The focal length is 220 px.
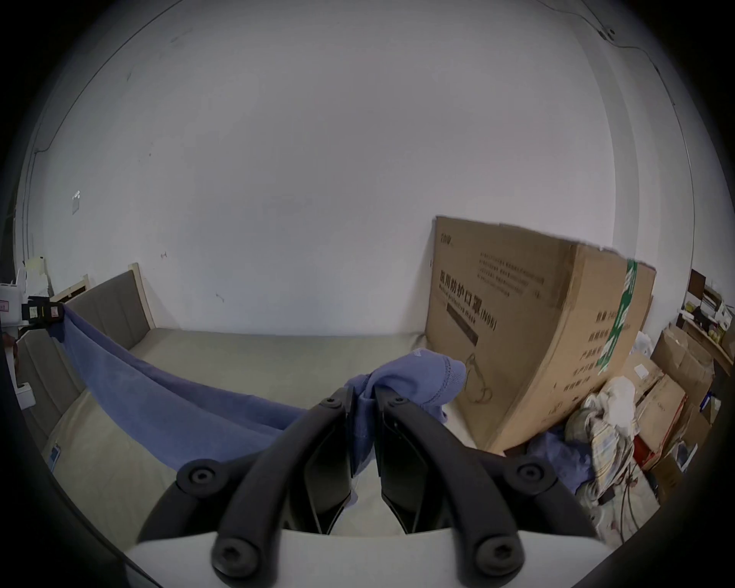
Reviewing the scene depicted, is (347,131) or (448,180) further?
(448,180)

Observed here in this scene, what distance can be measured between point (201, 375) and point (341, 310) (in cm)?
60.8

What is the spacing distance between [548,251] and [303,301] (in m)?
0.83

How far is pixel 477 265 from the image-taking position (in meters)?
0.49

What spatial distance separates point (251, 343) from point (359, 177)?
2.553 feet

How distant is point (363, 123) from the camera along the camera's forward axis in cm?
63.1

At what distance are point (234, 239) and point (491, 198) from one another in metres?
1.06

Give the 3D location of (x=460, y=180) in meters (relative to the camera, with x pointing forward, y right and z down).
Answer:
(0.720, 0.359, -0.444)

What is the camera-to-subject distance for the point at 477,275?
0.49m

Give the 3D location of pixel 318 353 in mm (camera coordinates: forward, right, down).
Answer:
(778, -184, 219)

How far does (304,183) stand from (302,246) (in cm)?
23.8

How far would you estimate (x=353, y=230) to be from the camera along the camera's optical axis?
781 mm

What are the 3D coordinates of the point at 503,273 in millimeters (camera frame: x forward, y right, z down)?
(386, 276, -42)

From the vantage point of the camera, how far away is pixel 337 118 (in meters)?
0.62

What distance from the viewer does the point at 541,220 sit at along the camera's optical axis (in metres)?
0.78

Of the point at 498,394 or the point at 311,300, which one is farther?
the point at 311,300

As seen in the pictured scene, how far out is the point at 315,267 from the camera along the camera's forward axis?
2.704 ft

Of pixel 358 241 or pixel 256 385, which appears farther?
pixel 358 241

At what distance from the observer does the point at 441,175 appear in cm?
71.4

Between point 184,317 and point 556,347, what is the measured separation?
1.40m

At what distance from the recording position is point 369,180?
71.6 centimetres
